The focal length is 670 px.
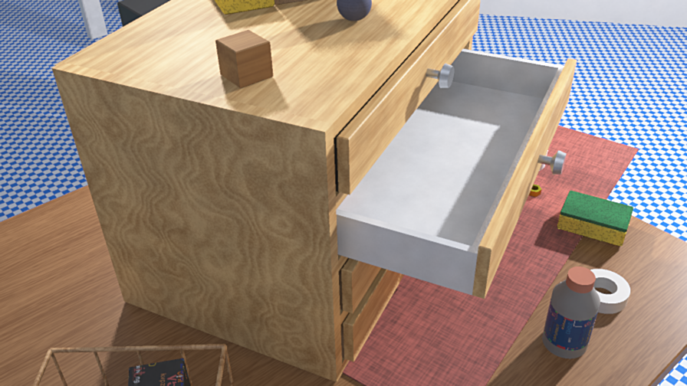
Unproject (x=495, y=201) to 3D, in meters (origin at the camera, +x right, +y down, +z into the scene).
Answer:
(0.152, 0.009, 0.669)

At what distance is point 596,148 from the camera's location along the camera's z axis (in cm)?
115.9

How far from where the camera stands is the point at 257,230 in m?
0.687

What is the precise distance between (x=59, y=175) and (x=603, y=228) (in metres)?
2.349

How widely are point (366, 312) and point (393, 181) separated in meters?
0.157

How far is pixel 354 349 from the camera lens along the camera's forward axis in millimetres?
770

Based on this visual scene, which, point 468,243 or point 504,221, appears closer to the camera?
point 504,221

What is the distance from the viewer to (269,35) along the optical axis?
74.1cm

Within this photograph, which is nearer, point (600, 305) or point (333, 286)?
point (333, 286)

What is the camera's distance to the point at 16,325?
86.3 centimetres

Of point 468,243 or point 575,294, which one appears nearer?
point 468,243

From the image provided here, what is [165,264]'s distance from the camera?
0.798 meters

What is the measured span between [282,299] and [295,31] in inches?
11.74

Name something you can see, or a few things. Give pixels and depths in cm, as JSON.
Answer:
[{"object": "sponge", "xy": [595, 217], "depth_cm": 95.6}, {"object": "cube", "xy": [244, 58], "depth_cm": 62.8}, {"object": "bottle", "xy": [571, 314], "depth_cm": 75.9}]

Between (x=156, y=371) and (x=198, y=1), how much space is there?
0.444 metres

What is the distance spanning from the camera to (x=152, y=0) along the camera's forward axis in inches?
78.88

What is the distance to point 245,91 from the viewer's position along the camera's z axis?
638 millimetres

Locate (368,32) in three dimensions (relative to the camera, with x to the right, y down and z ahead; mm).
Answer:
(28, -178, 741)
